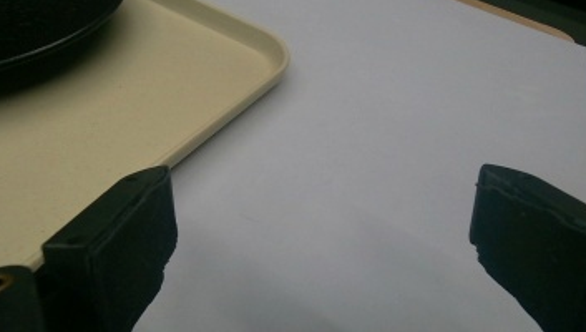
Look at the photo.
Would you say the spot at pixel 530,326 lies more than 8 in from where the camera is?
No
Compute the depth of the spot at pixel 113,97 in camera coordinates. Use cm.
Somewhere near 19.6 cm.
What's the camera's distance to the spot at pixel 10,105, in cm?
17.7 cm from the camera.
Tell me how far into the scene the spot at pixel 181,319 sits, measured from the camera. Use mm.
It's about 129 mm away.
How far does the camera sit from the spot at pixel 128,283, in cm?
The spot at pixel 128,283 sits about 6.9 cm away.
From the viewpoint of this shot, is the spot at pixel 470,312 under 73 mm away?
No
